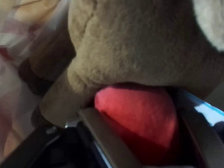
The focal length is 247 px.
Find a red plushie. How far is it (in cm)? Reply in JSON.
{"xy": [142, 120], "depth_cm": 10.9}
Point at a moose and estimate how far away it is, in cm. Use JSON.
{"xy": [142, 25], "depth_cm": 9.2}
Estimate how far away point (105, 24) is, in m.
0.094
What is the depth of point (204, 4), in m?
0.078
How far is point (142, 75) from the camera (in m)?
0.105
